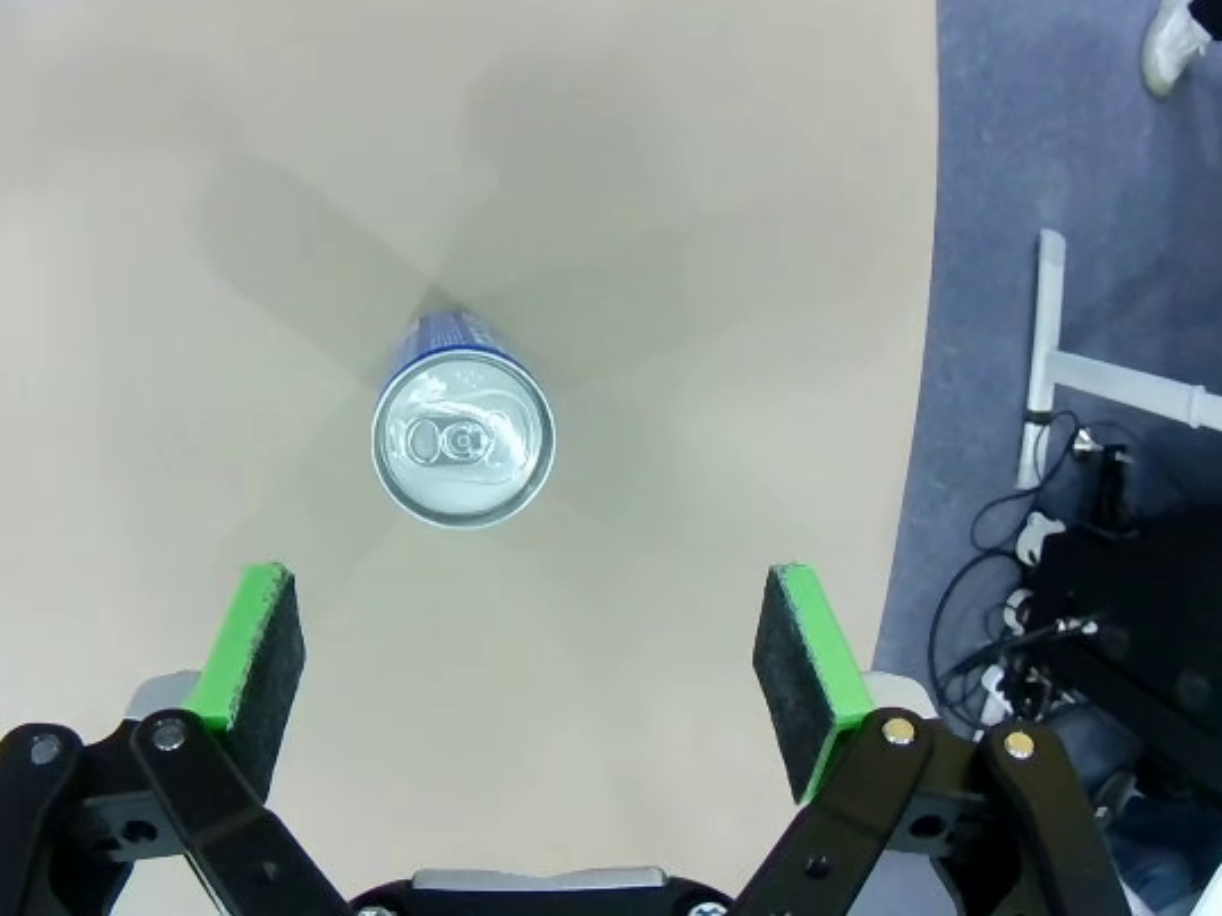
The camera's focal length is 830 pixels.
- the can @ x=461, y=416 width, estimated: 56 mm
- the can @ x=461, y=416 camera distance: 233 mm
